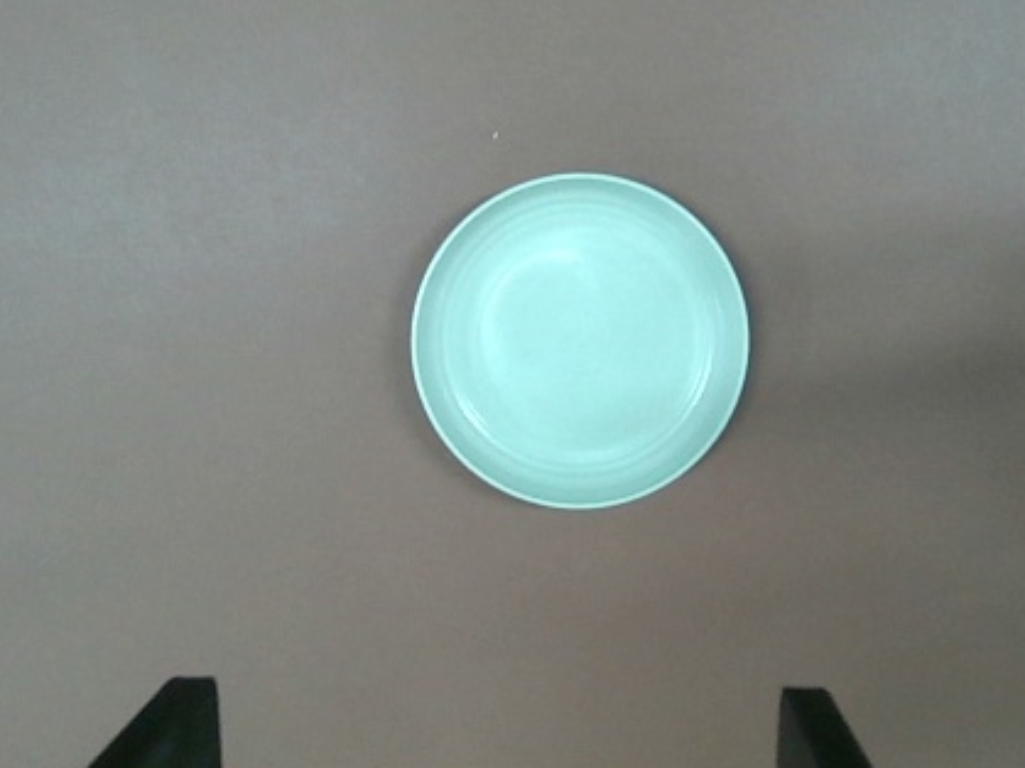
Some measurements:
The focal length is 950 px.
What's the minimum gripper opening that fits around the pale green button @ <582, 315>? I'd say 186 millimeters.
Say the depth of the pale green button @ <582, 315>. The camera is 543 millimeters from the pale green button @ <582, 315>.
